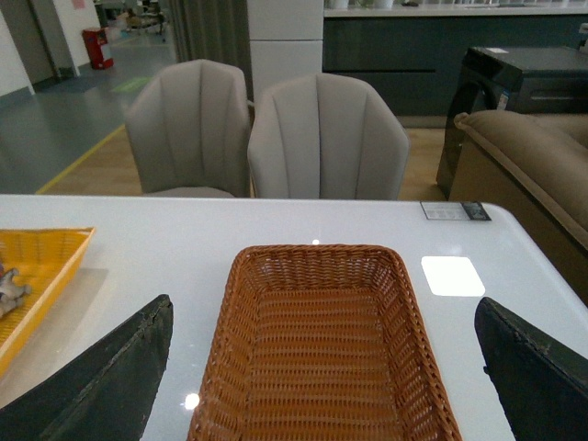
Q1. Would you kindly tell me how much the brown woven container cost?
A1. I'm sorry, but I can't tell its price from a photo.

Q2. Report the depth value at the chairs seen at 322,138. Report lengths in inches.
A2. approximately 43.3 inches

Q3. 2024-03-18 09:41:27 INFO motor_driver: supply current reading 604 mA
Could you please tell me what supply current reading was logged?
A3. The logged supply current reading was 604 mA.

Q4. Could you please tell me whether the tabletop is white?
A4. Yes, the tabletop is white.

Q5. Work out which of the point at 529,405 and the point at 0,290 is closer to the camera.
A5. the point at 529,405

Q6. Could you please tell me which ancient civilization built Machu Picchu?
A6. Machu Picchu was built by the Inca civilization in the 15th century.

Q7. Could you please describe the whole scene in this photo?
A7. A white table holds an empty brown woven basket in the middle, with part of a yellow-orange container at the left edge. Two light beige chairs stand behind the table, and dark mesh-textured shapes are visible in the lower corners. Beyond them is an indoor space with wood-look flooring, cabinets and a dark counter or appliance.

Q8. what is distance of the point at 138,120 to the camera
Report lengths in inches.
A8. approximately 51.3 inches

